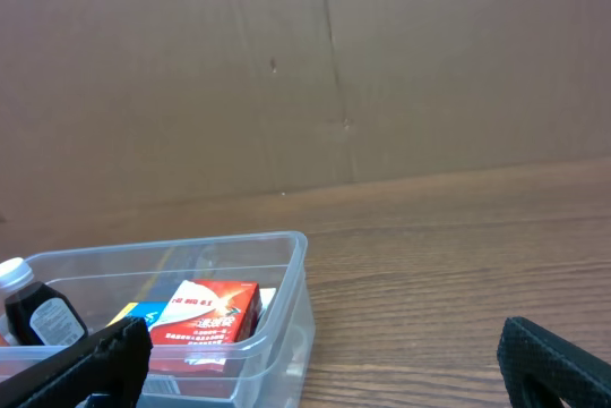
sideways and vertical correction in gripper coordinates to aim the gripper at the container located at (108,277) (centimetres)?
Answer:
You'd move 22.6 centimetres left and 16.1 centimetres down.
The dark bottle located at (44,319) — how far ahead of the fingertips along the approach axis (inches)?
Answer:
Looks like 7.8 inches.
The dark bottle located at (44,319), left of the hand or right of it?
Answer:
It's left for the dark bottle located at (44,319).
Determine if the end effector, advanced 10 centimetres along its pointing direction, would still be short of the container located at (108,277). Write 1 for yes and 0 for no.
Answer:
1
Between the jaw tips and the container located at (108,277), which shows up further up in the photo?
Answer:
The container located at (108,277) is further up in the photo.
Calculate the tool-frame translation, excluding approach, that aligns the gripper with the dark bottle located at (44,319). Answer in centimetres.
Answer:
It's 26.5 centimetres left and 17.6 centimetres down.
